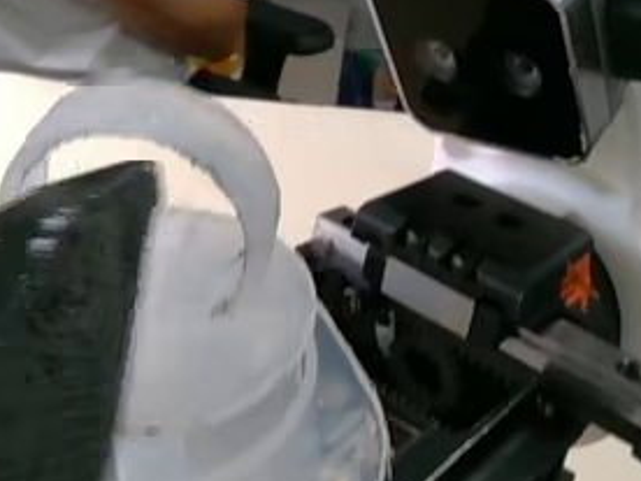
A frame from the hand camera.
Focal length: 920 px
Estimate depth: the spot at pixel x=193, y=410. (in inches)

4.5 inches

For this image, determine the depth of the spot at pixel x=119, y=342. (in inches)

3.5 inches

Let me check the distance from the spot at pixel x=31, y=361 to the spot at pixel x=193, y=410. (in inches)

1.8 inches

